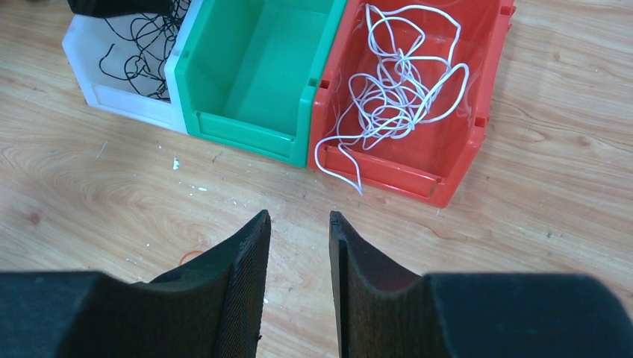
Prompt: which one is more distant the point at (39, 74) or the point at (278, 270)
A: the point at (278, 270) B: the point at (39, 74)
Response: B

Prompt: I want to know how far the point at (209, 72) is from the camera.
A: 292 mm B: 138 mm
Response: A

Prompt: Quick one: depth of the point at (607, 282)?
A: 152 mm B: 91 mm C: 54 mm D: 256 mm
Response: D

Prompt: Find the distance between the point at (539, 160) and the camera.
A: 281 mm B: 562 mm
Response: A

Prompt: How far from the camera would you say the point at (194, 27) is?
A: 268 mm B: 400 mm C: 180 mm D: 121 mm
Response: A

